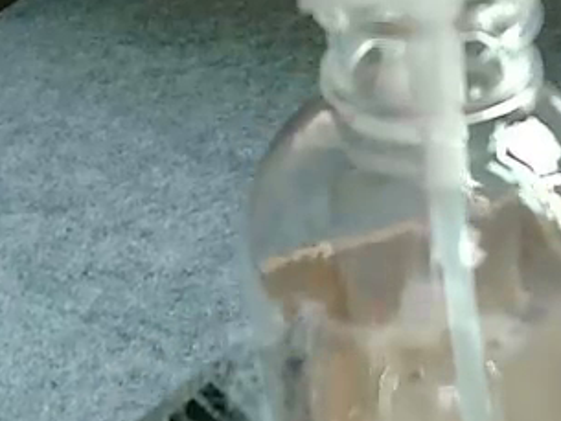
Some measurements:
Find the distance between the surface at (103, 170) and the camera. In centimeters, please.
about 36.6 cm
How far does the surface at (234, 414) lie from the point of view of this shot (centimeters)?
about 11.2 cm
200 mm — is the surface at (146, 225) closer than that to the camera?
nope
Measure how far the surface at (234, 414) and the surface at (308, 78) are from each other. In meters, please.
about 0.291 m
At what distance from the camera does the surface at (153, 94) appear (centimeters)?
about 40.7 cm
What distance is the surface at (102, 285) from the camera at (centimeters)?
about 30.8 cm
